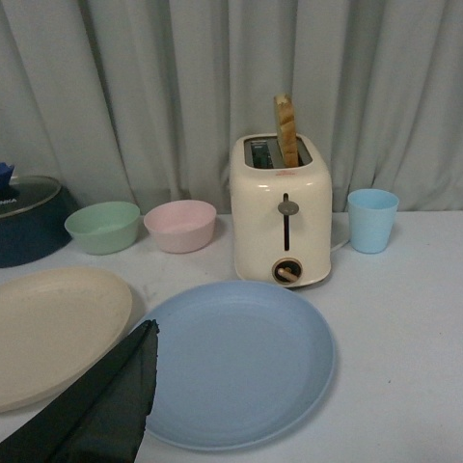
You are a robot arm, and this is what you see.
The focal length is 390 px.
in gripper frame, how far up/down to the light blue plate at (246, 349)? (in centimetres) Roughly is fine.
26 down
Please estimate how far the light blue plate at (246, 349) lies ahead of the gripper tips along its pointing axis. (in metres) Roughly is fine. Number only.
0.23
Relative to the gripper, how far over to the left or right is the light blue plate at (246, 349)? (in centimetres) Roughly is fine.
3 left
